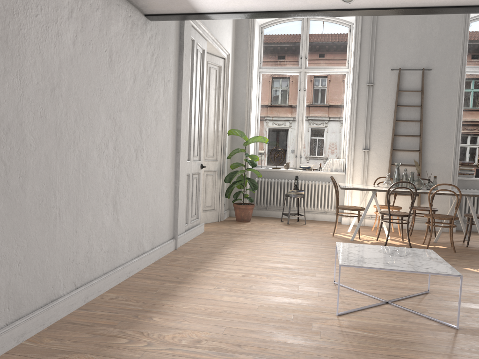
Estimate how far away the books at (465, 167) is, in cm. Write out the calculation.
Edges: (458, 167), (474, 167)
Physical size: about 27.6 cm
Size in the image = 474 - 458 = 16 px
Focal length: about 410 px
Distance from the camera = focal length * physical size / size in the image = 410 * 27.6 / 16 = 707.2 cm
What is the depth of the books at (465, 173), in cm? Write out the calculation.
Edges: (458, 173), (474, 173)
Physical size: about 27.6 cm
Size in the image = 474 - 458 = 16 px
Distance from the camera = focal length * physical size / size in the image = 410 * 27.6 / 16 = 707.2 cm
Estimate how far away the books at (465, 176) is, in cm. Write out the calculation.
Edges: (458, 176), (474, 177)
Physical size: about 29.7 cm
Size in the image = sqrt((474 - 458)^2 + (177 - 176)^2) = 16 px
Distance from the camera = focal length * physical size / size in the image = 410 * 29.7 / 16 = 761.1 cm
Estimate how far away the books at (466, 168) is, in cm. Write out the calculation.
Edges: (458, 168), (474, 168)
Physical size: about 27.3 cm
Size in the image = 474 - 458 = 16 px
Distance from the camera = focal length * physical size / size in the image = 410 * 27.3 / 16 = 699.6 cm
